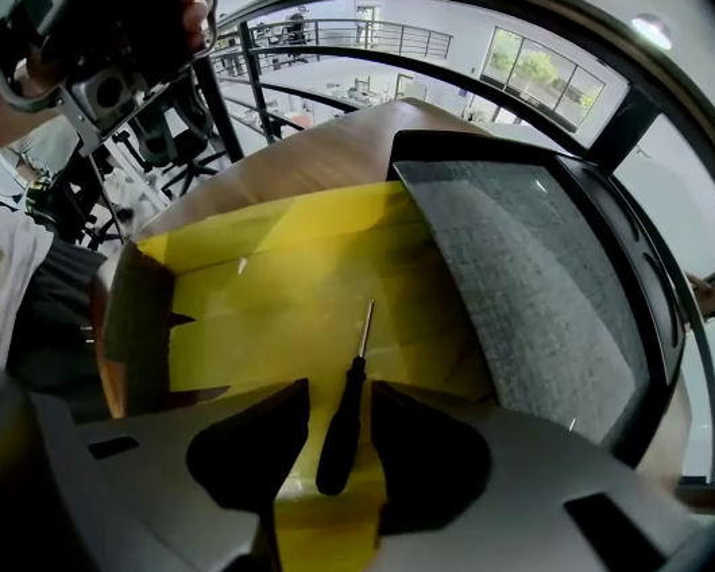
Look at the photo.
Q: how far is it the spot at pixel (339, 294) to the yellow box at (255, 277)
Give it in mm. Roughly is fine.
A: Measured in 3D, the distance from the spot at pixel (339, 294) to the yellow box at (255, 277) is 64 millimeters.
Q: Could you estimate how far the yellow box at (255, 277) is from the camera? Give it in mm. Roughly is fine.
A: The distance between the camera and the yellow box at (255, 277) comes out to 139 millimeters.
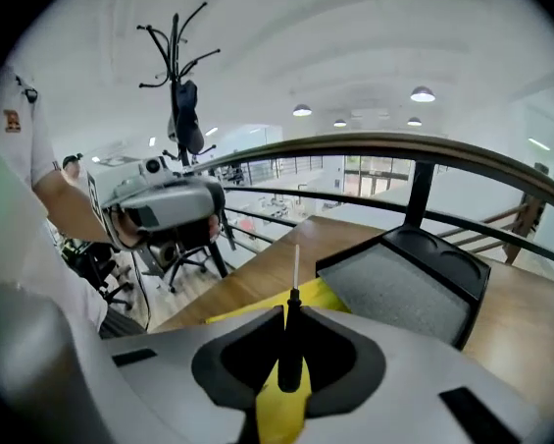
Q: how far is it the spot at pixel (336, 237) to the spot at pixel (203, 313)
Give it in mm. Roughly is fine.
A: Measured in 3D, the distance from the spot at pixel (336, 237) to the spot at pixel (203, 313) is 379 millimeters.
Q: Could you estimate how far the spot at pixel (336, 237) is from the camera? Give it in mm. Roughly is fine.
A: The distance between the camera and the spot at pixel (336, 237) comes out to 401 millimeters.
